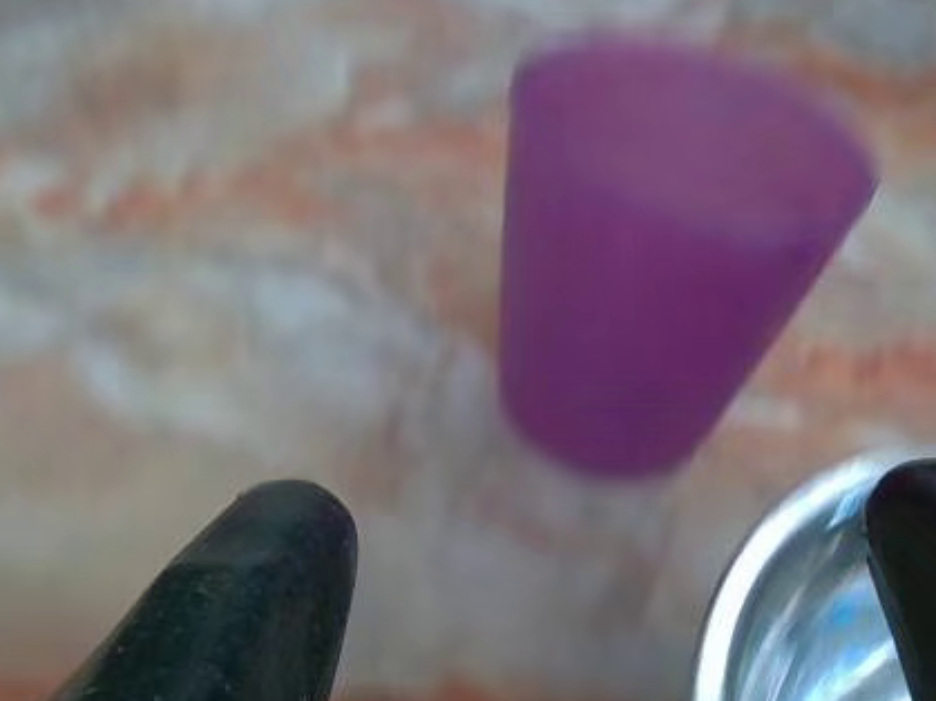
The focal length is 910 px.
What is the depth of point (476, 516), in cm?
20.3
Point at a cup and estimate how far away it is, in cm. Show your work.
Pixel: (624, 311)
Endpoints: (502, 248), (821, 268)
Size in the image = sqrt((821 - 502)^2 + (268 - 248)^2) = 320 px
Actual size ≈ 6.2 cm
Depth = focal length * actual size / size in the image = 910 * 6.2 / 320 = 17.6 cm
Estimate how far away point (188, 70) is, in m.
0.31
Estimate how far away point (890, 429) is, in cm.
25.2
